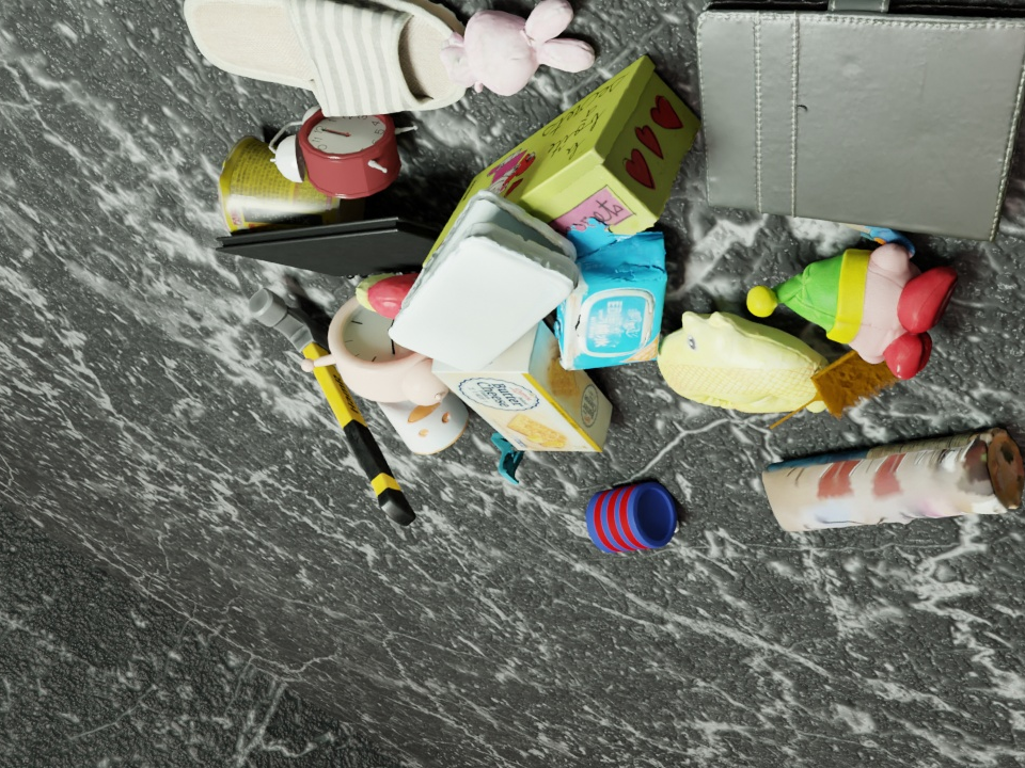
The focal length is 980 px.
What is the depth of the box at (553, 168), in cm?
76.9
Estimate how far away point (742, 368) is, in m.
0.849
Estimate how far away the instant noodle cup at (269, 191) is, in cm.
93.4
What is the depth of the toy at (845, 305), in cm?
74.7
